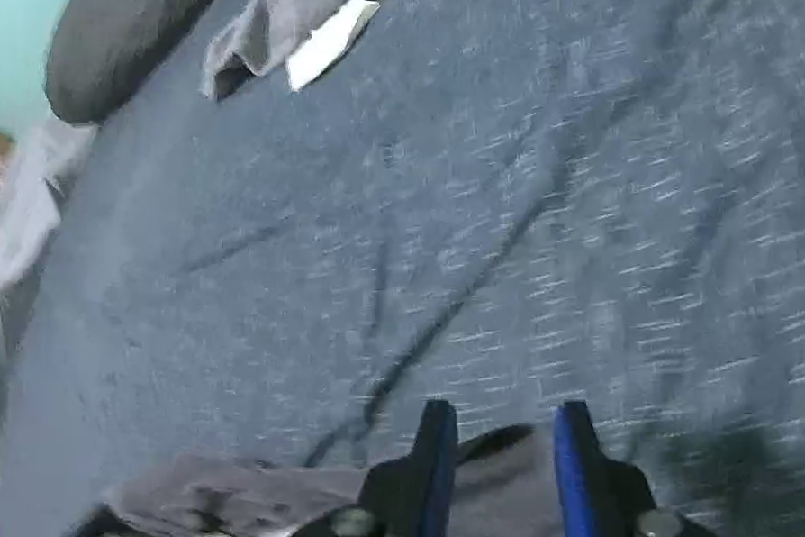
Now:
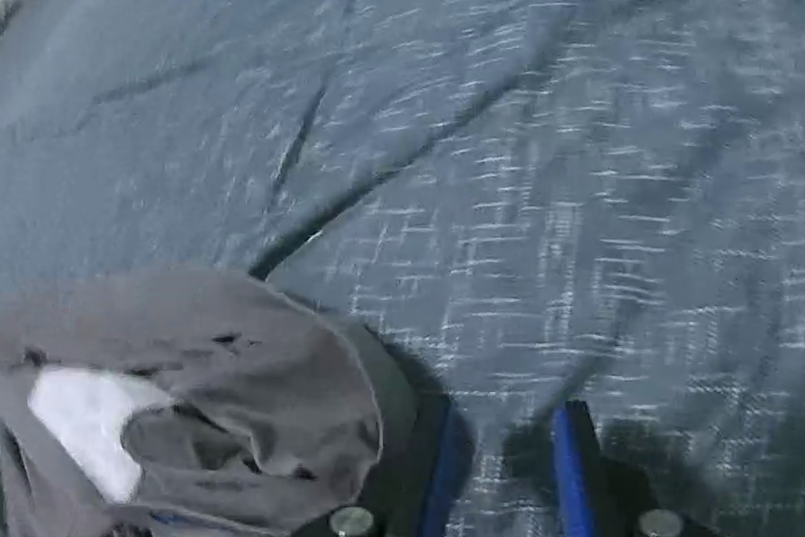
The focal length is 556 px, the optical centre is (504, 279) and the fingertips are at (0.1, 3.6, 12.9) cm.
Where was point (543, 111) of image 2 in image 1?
[569, 226]
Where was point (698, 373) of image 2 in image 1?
[729, 419]
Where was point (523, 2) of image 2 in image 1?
[532, 128]
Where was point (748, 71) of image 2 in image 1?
[728, 145]
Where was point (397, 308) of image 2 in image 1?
[490, 416]
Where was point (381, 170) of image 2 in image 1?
[452, 304]
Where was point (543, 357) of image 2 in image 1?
[608, 431]
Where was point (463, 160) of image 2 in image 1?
[515, 284]
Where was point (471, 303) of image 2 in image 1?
[546, 400]
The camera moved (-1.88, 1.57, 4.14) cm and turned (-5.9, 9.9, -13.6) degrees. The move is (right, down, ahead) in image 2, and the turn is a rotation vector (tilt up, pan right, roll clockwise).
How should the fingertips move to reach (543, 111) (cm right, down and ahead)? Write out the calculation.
Same point in image 1: (569, 226)
Lens distortion: too large to triangulate
Depth by eye ≈ 19.0 cm
Right of the camera ≈ 1.4 cm
Down from the camera ≈ -5.9 cm
Offset = (right, down, depth) - fingertips = (1.4, -5.9, 19.0) - (0.1, 3.6, 12.9) = (1.3, -9.5, 6.1) cm
Would the fingertips close on that exact spot? no
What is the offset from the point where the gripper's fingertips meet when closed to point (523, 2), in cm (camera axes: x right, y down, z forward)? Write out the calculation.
Same point in image 1: (532, 128)
Lens distortion: too large to triangulate
Depth by eye ≈ 21.4 cm
Right of the camera ≈ 0.8 cm
Down from the camera ≈ -11.7 cm
Offset = (right, down, depth) - fingertips = (0.8, -11.7, 21.4) - (0.1, 3.6, 12.9) = (0.7, -15.3, 8.5) cm
Would the fingertips close on that exact spot? no
